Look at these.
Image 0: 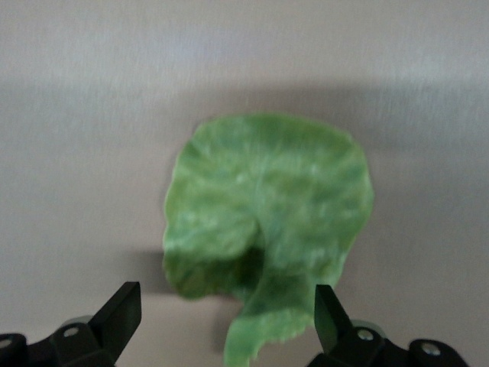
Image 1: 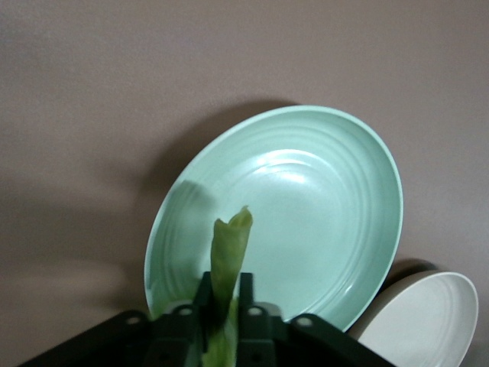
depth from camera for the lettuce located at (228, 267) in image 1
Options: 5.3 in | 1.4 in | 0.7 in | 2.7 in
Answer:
5.3 in
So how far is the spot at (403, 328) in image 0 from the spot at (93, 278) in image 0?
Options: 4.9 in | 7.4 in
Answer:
7.4 in
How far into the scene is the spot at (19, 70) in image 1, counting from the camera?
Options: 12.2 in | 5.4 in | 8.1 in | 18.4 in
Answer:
5.4 in
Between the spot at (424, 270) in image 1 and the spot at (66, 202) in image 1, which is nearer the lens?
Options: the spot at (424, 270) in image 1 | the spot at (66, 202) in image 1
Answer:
the spot at (66, 202) in image 1
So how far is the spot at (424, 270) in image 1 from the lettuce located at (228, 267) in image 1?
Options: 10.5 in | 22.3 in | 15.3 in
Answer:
10.5 in
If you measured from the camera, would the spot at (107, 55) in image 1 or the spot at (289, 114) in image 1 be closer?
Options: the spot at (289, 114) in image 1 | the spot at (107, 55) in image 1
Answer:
the spot at (107, 55) in image 1
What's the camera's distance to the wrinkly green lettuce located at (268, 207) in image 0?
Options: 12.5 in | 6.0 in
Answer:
6.0 in
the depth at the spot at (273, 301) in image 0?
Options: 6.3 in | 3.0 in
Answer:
6.3 in
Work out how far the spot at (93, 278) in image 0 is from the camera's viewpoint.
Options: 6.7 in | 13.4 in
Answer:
6.7 in
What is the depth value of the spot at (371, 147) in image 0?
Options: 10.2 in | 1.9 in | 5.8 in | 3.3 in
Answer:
5.8 in
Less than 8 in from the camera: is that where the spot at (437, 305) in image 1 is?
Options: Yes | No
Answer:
No
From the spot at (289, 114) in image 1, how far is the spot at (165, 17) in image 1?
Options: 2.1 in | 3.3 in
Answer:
3.3 in
